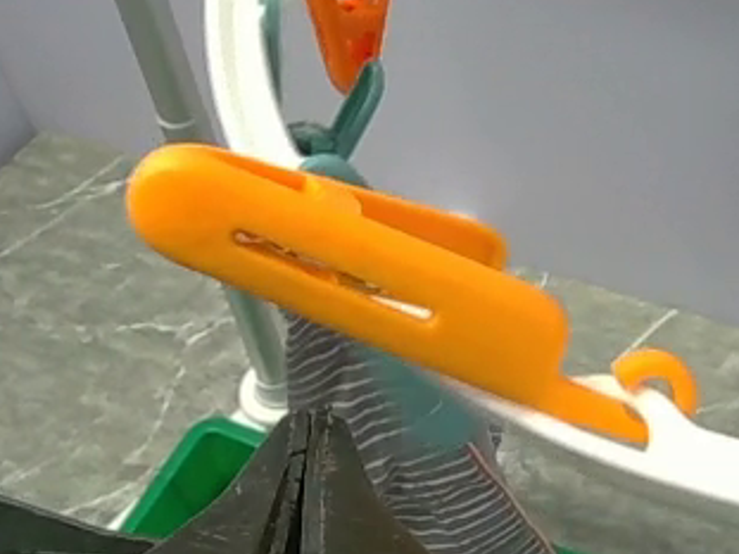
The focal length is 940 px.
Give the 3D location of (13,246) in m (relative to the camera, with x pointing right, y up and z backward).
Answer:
(-0.312, 0.027, -0.809)

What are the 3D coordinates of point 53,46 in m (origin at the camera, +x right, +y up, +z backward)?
(-0.281, 0.204, -0.829)

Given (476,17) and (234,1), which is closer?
(234,1)

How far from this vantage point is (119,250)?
2.554 ft

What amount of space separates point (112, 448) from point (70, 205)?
0.927 feet

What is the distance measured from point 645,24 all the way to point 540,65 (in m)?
0.07

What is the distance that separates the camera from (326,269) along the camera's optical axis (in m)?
0.14

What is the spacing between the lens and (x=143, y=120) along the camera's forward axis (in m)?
0.83

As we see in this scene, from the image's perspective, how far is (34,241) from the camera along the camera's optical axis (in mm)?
807

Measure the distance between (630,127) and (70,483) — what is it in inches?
16.90

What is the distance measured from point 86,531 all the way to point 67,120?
782 millimetres

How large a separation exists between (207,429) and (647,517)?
0.26 m

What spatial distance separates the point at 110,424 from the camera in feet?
2.14

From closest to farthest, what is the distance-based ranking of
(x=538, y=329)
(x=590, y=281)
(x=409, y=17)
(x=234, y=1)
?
1. (x=538, y=329)
2. (x=234, y=1)
3. (x=409, y=17)
4. (x=590, y=281)

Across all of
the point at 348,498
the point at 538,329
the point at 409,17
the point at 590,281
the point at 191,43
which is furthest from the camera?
the point at 191,43

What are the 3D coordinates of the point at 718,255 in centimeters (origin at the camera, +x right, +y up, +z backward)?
(21.8, 1.3, -59.0)

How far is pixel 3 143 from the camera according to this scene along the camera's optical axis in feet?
3.01

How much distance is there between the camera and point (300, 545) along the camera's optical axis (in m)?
0.09

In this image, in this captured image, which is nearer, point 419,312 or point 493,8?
point 419,312

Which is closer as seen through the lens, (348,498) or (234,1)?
(348,498)

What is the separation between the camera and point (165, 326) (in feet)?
2.32

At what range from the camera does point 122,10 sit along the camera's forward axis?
0.40 metres

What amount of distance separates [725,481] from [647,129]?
458mm
